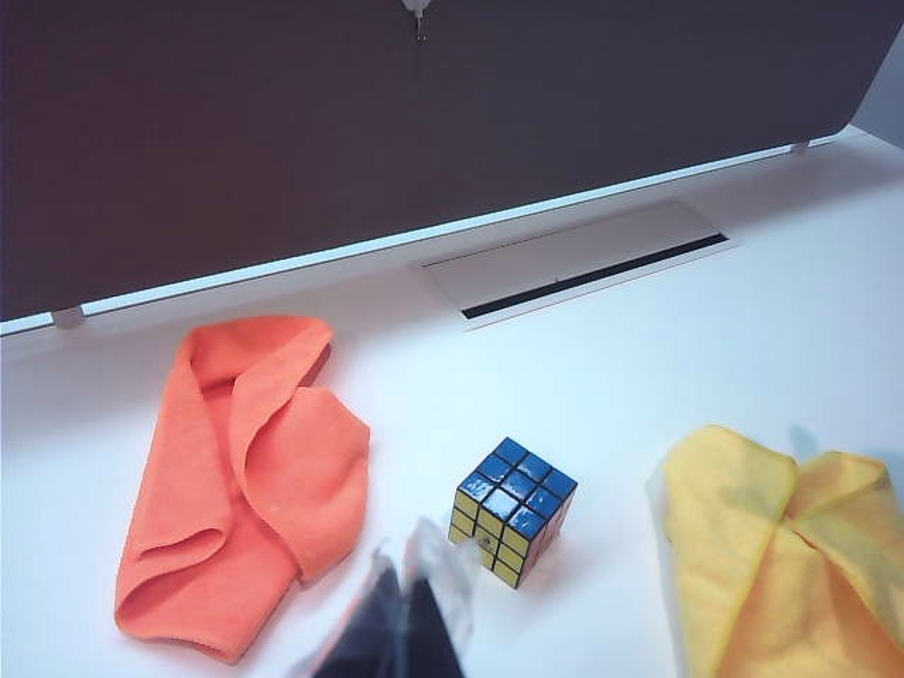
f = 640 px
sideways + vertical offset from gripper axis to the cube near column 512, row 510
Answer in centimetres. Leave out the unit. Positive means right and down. (3.6, 20.2)
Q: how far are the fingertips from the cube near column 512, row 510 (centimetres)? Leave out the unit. 30.8
